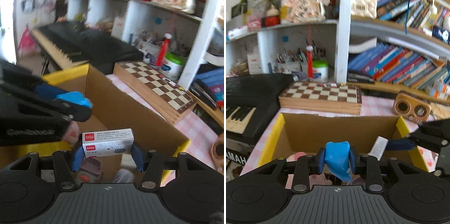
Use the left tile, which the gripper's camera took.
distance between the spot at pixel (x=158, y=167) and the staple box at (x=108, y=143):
6.2 cm
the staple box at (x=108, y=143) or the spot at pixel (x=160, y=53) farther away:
the spot at pixel (x=160, y=53)
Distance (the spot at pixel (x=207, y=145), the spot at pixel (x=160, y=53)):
37.2 cm
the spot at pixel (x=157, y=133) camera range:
20.7 cm
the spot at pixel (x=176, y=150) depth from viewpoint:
18.3 cm
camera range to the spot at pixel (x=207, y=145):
32.9 cm
